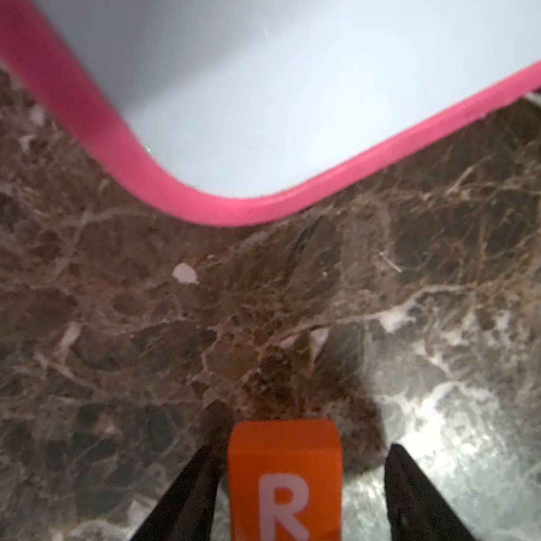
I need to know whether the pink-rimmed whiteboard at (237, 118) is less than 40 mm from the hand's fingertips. no
